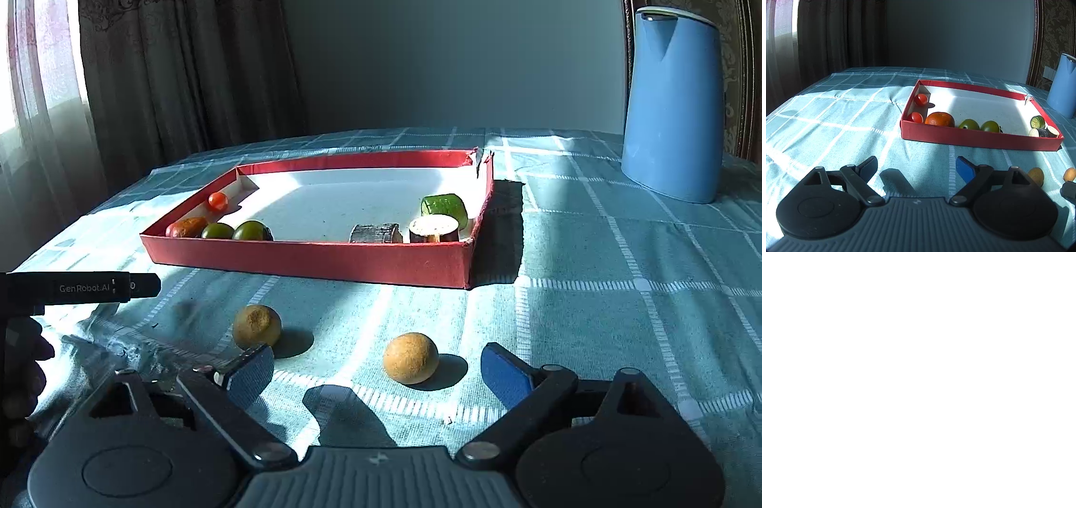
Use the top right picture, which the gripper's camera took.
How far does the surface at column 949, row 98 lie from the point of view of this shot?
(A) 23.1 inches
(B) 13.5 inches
(B)
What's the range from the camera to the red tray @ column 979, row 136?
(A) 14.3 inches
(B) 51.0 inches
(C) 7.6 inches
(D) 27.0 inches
(C)
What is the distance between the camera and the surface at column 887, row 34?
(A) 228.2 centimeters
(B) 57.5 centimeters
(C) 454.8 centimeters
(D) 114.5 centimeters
(D)
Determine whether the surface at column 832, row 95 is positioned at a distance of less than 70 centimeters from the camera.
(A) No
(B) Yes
(B)
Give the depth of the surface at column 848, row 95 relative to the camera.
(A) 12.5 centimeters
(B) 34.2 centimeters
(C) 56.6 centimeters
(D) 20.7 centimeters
(B)
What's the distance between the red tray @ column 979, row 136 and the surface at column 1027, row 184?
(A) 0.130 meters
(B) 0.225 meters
(A)
